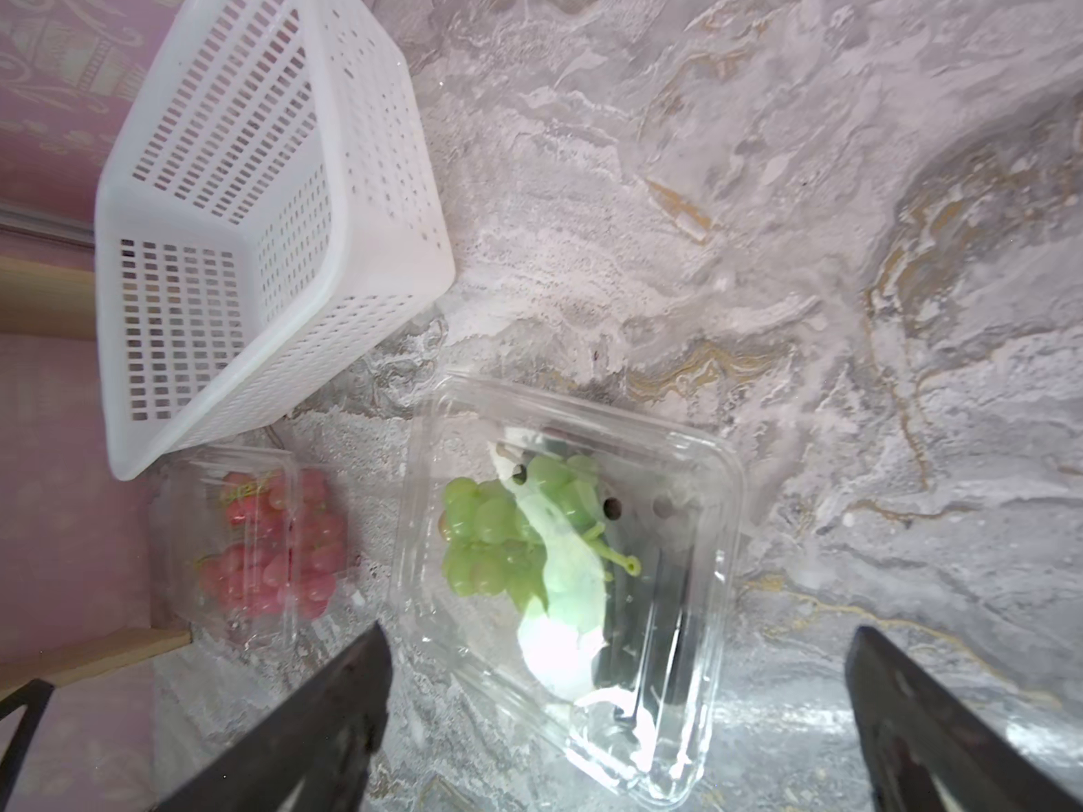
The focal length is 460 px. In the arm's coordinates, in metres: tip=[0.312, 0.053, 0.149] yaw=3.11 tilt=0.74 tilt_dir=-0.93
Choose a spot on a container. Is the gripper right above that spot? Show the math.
Container: pixel (572, 509)
Spot straight below the gripper: (762, 535)
Offset right in the image ~ -0.070 m
Offset up in the image ~ 0.012 m
Image right, in the arm's axes = (cos(yaw), sin(yaw)) = (cos(3.11), sin(3.11)) = (-1.000, 0.032)
Image up, in the arm's axes = (-sin(yaw), cos(yaw)) = (-0.032, -1.000)
Move = offset right * image right + offset up * image up = -0.070 * (-1.000, 0.032) + 0.012 * (-0.032, -1.000) = (0.070, -0.014) m
Goal = tip + move = (0.312, 0.053) + (0.070, -0.014) = (0.382, 0.039) m
Distance to move = sqrt(0.070**2 + (-0.014)**2) = 0.071 m
Lined up (within 0.02 m)? 0.071 >= 0.02, so no
